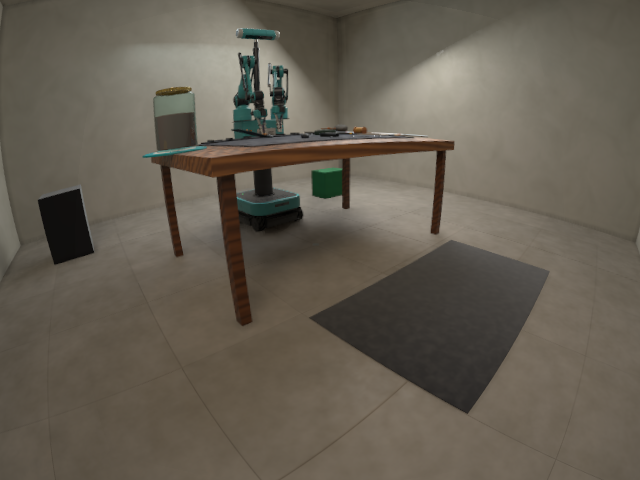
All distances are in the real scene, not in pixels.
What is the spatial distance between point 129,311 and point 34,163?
2.48m

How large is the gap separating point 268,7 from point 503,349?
4.64 m

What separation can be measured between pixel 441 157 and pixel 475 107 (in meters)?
1.70

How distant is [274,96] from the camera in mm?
1868

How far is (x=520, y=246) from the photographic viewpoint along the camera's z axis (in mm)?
2084

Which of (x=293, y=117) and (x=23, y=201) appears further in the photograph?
(x=293, y=117)

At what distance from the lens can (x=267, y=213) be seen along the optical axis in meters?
2.43

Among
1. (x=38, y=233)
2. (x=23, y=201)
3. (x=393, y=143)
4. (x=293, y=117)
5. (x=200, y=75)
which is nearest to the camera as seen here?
(x=393, y=143)

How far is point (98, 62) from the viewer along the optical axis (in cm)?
238.5

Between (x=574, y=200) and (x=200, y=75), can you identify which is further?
(x=200, y=75)

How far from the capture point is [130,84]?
2.72 meters

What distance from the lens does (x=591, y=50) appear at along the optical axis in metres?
1.88

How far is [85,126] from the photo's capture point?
2.53 m

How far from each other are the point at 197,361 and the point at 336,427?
0.60 metres

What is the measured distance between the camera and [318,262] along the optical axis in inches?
76.16

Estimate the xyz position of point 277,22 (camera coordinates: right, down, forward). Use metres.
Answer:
(-0.601, -3.077, 3.638)

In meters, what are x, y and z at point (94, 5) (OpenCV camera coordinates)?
(-2.472, -2.571, 2.074)

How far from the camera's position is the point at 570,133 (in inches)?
94.19

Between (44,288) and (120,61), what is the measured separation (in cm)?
253.8

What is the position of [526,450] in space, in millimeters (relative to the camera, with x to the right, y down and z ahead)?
(621, 633, 639)

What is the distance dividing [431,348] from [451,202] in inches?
100.57

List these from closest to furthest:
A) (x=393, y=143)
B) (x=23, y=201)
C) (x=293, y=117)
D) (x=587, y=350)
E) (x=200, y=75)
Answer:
1. (x=587, y=350)
2. (x=393, y=143)
3. (x=23, y=201)
4. (x=200, y=75)
5. (x=293, y=117)

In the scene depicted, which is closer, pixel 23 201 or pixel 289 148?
pixel 289 148
